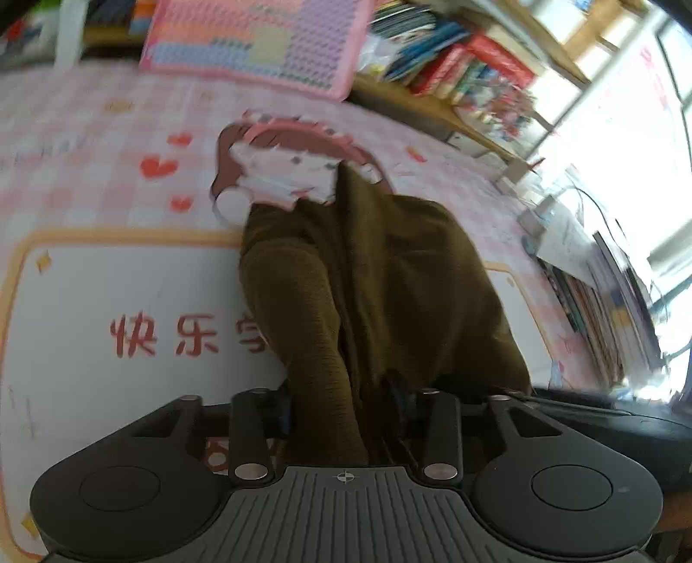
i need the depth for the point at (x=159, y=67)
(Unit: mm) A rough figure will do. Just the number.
286

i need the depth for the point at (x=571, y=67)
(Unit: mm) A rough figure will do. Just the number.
430

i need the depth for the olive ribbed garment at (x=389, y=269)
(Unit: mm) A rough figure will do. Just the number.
167

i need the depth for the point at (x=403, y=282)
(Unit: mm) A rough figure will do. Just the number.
164

